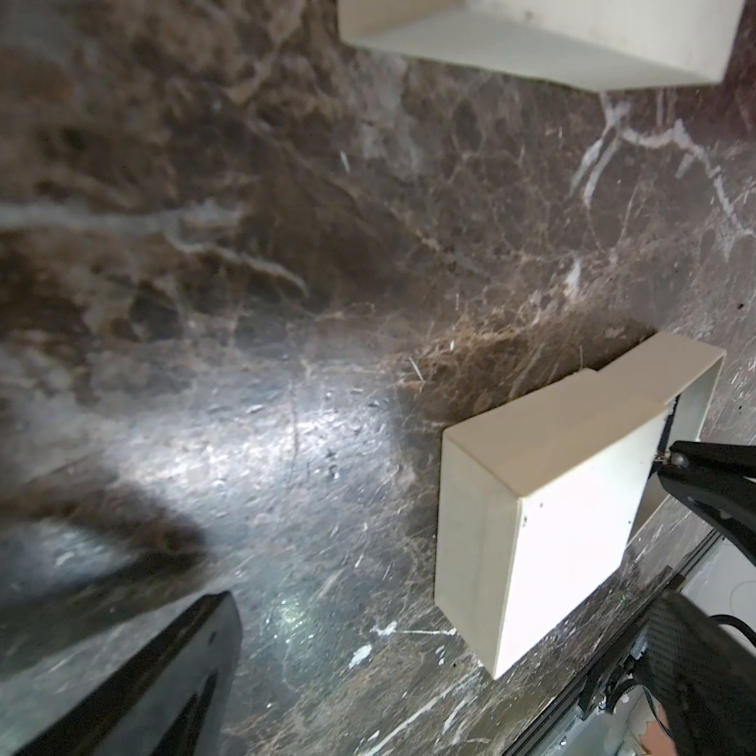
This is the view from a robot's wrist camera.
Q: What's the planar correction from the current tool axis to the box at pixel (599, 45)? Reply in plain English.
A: Move 2.7 centimeters right and 10.3 centimeters up.
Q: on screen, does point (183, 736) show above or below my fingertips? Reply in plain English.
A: Point (183, 736) appears below the fingertips in the shot.
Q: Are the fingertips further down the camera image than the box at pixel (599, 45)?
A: Yes.
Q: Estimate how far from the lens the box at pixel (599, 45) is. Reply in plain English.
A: Somewhere near 7.0 centimeters.
